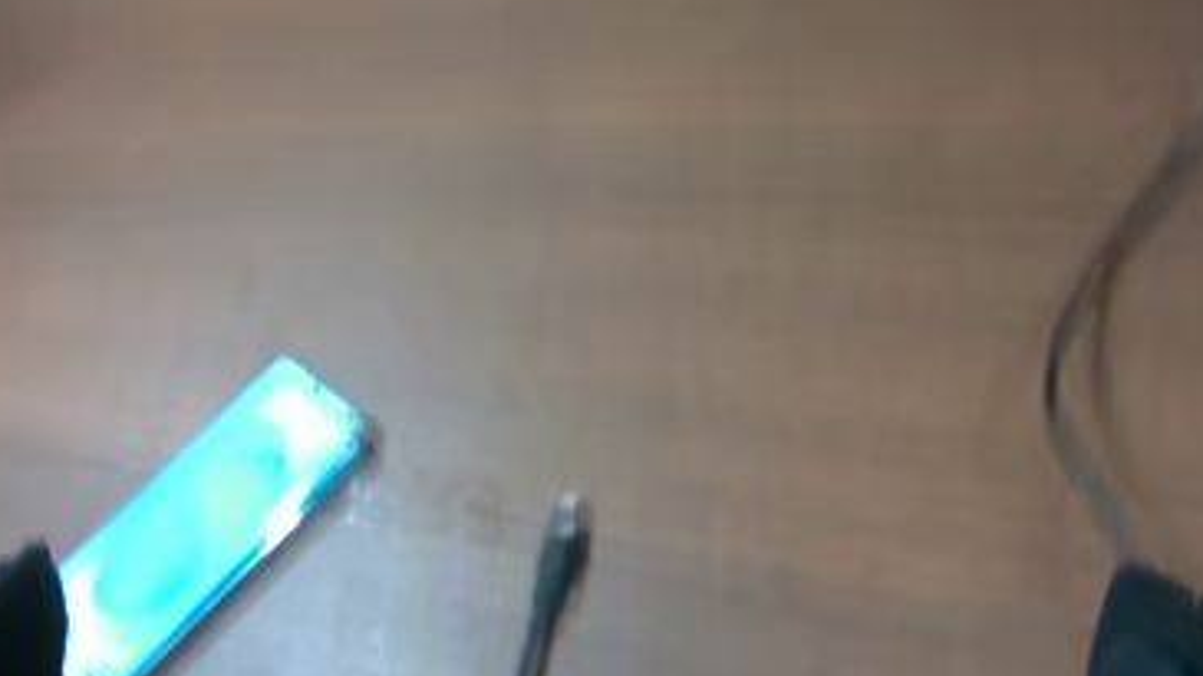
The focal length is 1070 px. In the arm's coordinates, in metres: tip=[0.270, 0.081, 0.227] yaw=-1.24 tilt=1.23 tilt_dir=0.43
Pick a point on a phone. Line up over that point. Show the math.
Phone: pixel (265, 466)
Going straight down, the gripper lands: below the image
Error right in the image ≈ -0.205 m
Error up in the image ≈ 0.194 m
Image right, in the arm's axes = (cos(yaw), sin(yaw)) = (cos(-1.24), sin(-1.24)) = (0.325, -0.946)
Image up, in the arm's axes = (-sin(yaw), cos(yaw)) = (0.946, 0.325)
Move = error right × image right + error up × image up = -0.205 × (0.325, -0.946) + 0.194 × (0.946, 0.325) = (0.117, 0.257) m
New position = tip + move = (0.270, 0.081) + (0.117, 0.257) = (0.387, 0.338) m
Length of the move = √(0.117² + 0.257²) = 0.282 m
Lined up before moving (within 0.02 m)? 0.282 ≥ 0.02, so no
